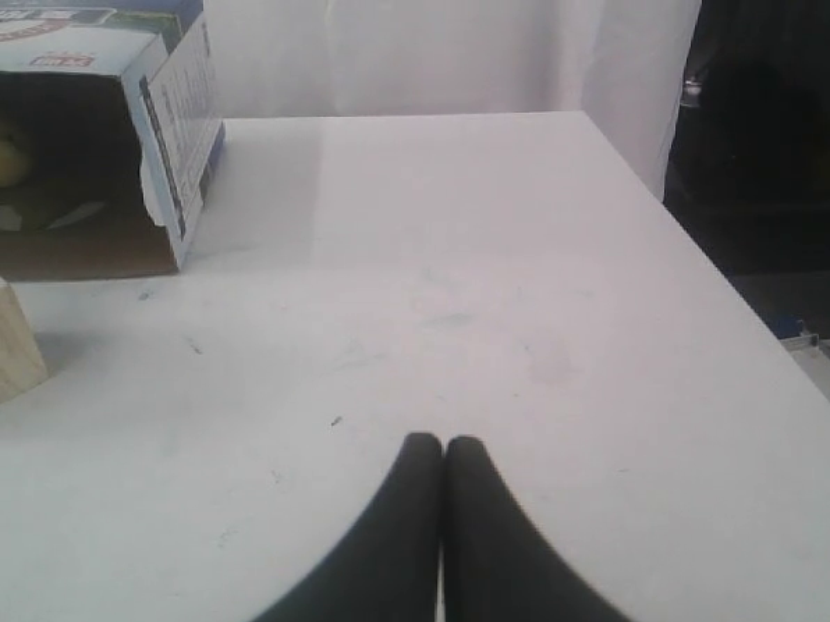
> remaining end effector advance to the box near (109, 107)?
31.2 centimeters
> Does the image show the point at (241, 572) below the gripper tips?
yes
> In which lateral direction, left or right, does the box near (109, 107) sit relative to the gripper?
left
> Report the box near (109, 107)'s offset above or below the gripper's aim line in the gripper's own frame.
4.0 centimeters up
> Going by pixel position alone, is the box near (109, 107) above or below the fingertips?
above
